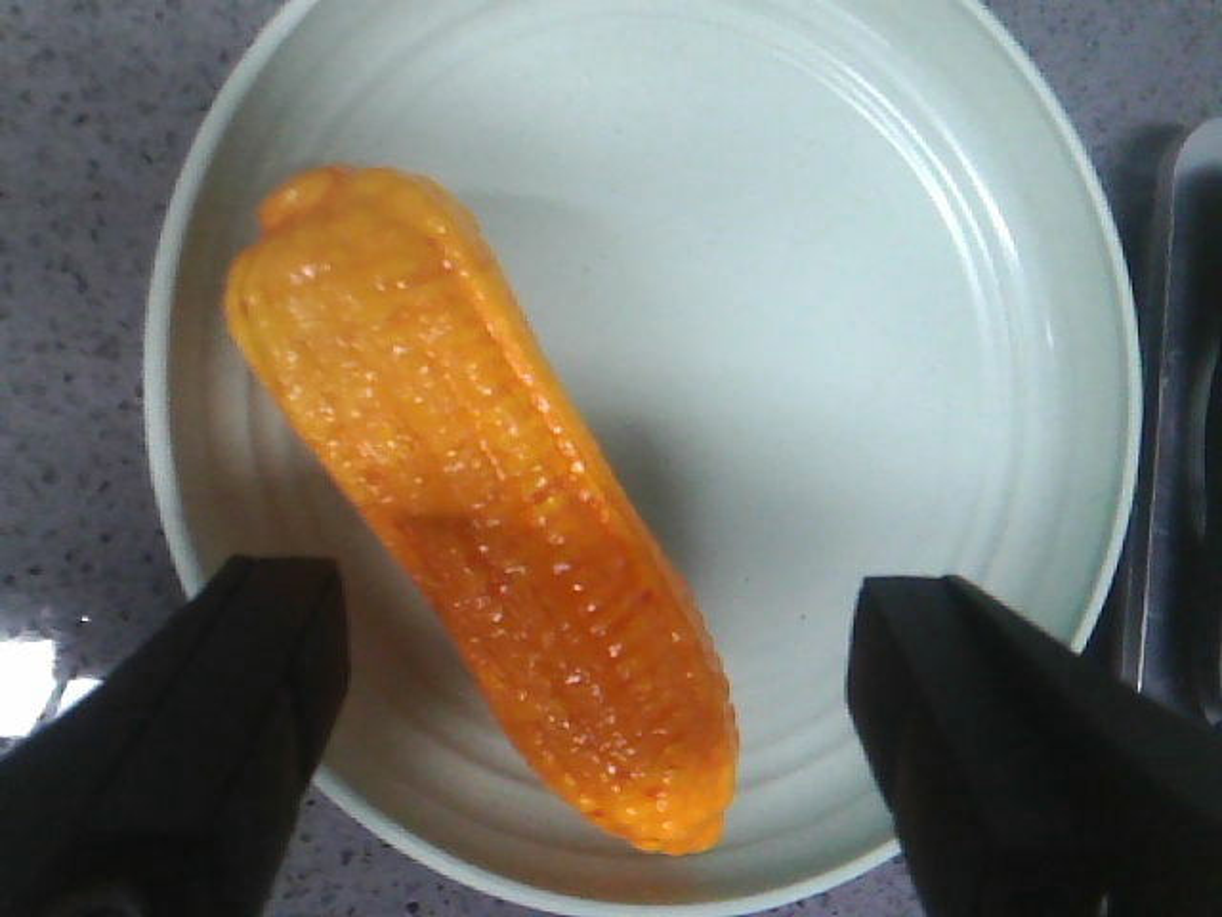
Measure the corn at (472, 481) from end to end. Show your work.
True size ≈ 12.9 cm
Edges: (296, 179), (689, 852)
Size in pixels = sqrt((689 - 296)^2 + (852 - 179)^2) = 779 px
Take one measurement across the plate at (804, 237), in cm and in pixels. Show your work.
True size ≈ 19.5 cm
Edges: (151, 457), (1133, 457)
Size in pixels = 1133 - 151 = 982 px
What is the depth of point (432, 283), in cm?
14.1
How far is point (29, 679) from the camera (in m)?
0.16
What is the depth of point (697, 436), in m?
0.20
